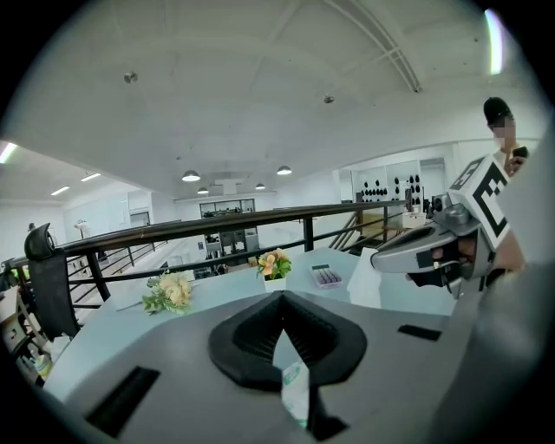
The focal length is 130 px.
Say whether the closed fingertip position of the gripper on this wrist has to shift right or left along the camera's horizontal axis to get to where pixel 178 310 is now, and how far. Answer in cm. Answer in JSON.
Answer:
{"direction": "left", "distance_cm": 31.0}

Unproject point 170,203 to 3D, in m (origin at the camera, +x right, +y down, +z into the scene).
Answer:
(-4.788, -0.910, 4.705)

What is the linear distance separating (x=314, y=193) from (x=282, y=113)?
307.8 cm

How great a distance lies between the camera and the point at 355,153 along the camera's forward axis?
3.127 m

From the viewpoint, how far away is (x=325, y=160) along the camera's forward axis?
13.156ft

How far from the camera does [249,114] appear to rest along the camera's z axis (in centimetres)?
259.0

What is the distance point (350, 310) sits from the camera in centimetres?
6.2

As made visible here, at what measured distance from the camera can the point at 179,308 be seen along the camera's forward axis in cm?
29.5

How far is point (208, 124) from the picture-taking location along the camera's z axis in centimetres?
254.5

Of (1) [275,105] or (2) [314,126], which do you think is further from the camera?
(2) [314,126]

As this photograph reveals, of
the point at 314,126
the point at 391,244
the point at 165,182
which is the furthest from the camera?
the point at 165,182

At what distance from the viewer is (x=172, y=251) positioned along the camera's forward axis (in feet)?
12.129

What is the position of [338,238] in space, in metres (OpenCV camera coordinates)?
(1.508, 0.359, 3.194)

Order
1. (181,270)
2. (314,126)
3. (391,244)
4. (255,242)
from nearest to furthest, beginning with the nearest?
(391,244)
(181,270)
(314,126)
(255,242)

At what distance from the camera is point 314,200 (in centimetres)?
502.2

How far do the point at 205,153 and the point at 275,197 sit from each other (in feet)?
13.227

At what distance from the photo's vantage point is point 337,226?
3074mm

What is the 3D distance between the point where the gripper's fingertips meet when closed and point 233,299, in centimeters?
36.6

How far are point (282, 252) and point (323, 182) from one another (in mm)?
4829

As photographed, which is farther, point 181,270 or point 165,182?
point 165,182

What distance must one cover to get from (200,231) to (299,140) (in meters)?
4.578

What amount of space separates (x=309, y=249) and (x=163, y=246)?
5.010 m

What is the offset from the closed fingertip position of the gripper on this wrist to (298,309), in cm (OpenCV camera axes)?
(0.5, 0.4, -3.1)

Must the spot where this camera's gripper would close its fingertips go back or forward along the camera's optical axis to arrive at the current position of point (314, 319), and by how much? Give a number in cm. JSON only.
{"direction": "back", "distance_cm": 4.7}

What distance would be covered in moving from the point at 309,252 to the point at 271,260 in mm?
417

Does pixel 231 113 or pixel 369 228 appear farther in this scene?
pixel 369 228

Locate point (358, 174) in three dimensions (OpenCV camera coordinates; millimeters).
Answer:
(3201, -2020, 4688)
